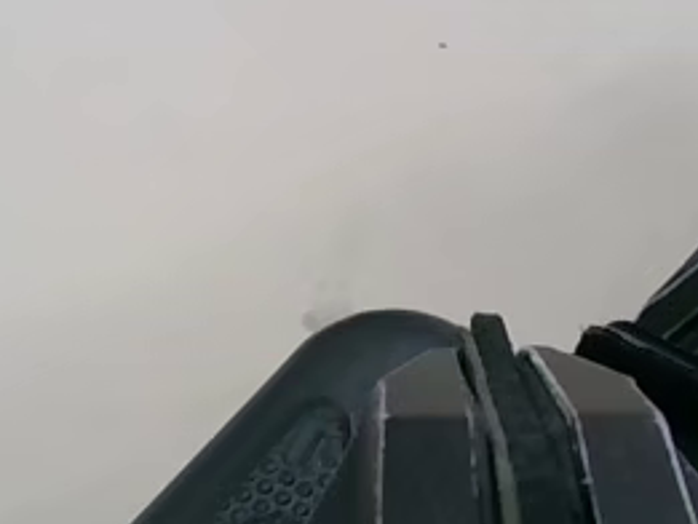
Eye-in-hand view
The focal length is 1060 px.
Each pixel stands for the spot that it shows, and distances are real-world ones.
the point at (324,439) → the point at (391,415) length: 1.6 inches.
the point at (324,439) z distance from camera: 4.4 inches.
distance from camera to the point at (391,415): 2.8 inches.
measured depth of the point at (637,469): 2.6 inches.
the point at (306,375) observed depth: 4.6 inches.
